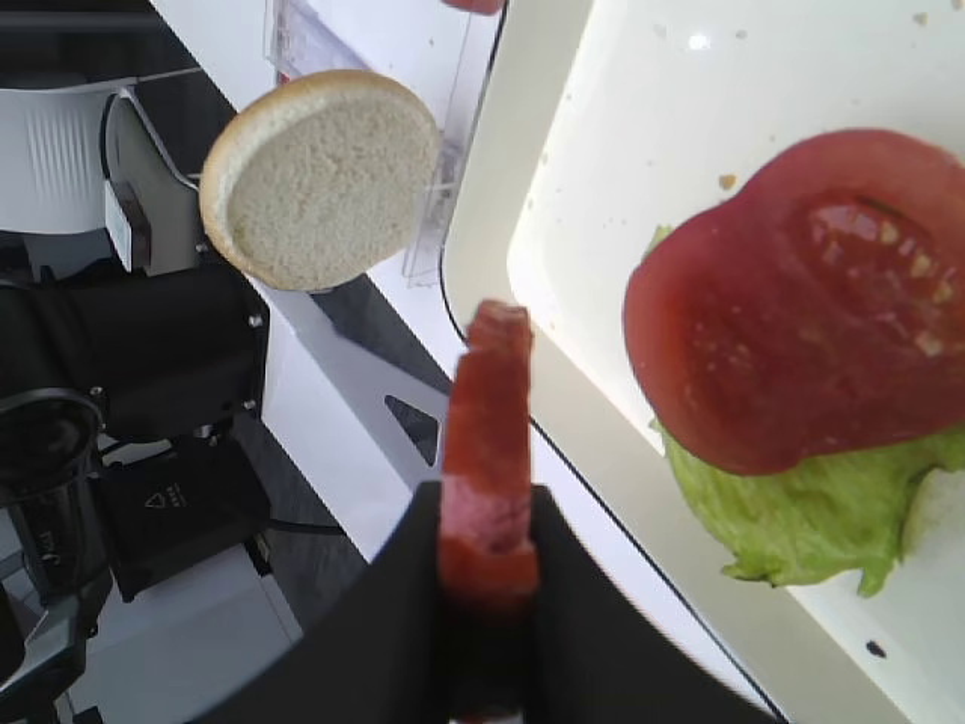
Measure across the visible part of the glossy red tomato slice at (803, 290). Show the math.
Real size ≈ 6.2 cm
Opposite edges: (772, 161), (842, 450)
Apparent size = √((842 − 772)² + (450 − 161)²) = 297 px
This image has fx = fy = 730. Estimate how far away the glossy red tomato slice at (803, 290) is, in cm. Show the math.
Distance from the camera = focal length × real size ÷ apparent size = 730 × 6.2 ÷ 297 = 15.2 cm
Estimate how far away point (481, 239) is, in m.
0.263
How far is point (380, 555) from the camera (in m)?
0.092
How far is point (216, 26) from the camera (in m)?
0.434
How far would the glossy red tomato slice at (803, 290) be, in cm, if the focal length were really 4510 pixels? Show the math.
Distance from the camera = focal length × real size ÷ apparent size = 4510 × 6.2 ÷ 297 = 94.1 cm
